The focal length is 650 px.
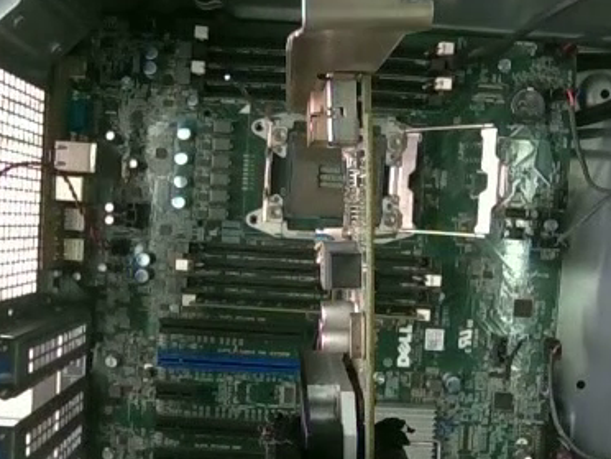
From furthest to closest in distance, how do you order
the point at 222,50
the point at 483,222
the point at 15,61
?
the point at 222,50, the point at 483,222, the point at 15,61

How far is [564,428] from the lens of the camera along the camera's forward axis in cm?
40.6

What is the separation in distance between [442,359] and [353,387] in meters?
0.267

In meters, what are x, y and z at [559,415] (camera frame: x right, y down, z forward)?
(0.161, 0.118, 0.406)

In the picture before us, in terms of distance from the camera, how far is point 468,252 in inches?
15.71

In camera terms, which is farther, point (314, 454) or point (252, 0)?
point (252, 0)

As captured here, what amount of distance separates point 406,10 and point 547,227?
307 millimetres

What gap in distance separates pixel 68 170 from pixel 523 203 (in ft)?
0.888

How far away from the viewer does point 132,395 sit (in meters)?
0.399

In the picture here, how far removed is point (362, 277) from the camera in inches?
5.90

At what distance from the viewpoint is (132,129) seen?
0.397m

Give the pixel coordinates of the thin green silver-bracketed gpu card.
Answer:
(353, 28)

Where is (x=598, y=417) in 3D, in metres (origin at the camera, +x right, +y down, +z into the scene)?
(0.189, 0.120, 0.412)

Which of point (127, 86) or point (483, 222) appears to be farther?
point (127, 86)

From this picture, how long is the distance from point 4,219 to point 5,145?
1.43 inches

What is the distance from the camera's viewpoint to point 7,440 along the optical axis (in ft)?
0.952

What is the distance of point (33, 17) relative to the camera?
0.941ft

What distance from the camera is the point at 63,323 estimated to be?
35.0cm
